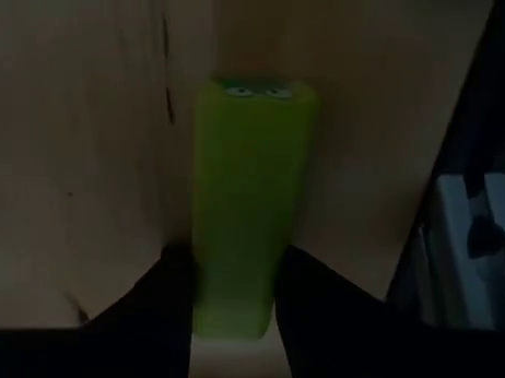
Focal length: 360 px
(1) For a two-finger grasp, how wide is the green block? Use a full sentence.
Solution: The true width of the green block is 0.025m.
(2) Along the viewing direction, how far away is the green block? Use a full sentence.
Solution: From where the picture was taken, the green block is about 0.072m away.
